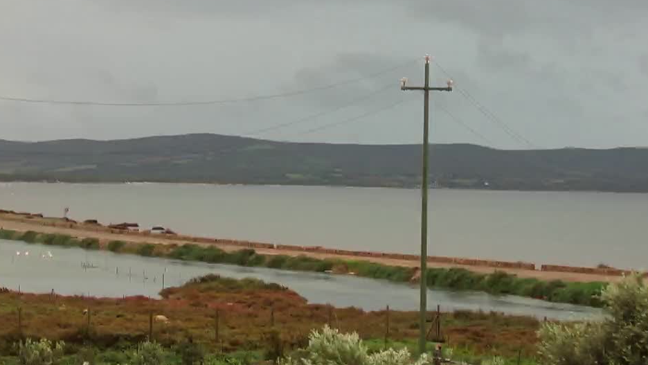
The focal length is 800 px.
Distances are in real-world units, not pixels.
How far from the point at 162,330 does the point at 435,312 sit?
27275mm

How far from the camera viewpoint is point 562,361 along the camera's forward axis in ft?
58.4

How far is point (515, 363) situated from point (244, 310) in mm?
27118

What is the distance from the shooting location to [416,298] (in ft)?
247

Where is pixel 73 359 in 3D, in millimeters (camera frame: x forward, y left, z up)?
(32975, 10496, -7387)

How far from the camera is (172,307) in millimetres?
56472

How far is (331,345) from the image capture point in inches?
541

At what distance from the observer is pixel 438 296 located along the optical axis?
7937 centimetres

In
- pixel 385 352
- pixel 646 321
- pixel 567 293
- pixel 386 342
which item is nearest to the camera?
pixel 385 352

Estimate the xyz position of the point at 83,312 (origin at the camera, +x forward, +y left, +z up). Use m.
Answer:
(49.55, 15.11, -8.14)

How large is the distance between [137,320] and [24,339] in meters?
11.6

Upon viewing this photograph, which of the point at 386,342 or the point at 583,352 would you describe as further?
the point at 386,342

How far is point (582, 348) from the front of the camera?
17571mm

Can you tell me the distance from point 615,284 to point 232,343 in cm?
2453

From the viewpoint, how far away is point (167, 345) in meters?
37.8

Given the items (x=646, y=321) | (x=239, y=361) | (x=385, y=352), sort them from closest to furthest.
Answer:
(x=385, y=352) → (x=646, y=321) → (x=239, y=361)

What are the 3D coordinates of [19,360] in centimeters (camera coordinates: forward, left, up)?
(2614, 1011, -591)

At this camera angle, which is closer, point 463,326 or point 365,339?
point 365,339

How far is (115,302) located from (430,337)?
998 inches

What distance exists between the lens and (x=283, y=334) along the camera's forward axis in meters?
41.0

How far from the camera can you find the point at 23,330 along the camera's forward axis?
1498 inches

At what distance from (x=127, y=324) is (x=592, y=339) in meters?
31.2

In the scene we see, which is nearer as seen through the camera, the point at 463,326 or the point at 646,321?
the point at 646,321
